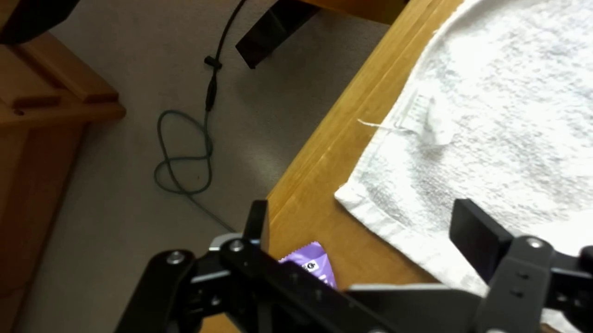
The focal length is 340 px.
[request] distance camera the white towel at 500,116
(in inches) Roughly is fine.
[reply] It's roughly 7 inches from the lens.
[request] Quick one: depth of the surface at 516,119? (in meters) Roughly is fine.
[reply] Close to 0.17 meters.
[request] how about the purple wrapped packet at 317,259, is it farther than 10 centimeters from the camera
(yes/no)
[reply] Yes
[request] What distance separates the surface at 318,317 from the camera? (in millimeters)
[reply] It's about 77 millimeters away.
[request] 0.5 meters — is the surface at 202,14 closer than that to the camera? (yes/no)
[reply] No
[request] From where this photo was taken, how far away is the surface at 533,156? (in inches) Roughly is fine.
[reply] Maybe 7 inches.
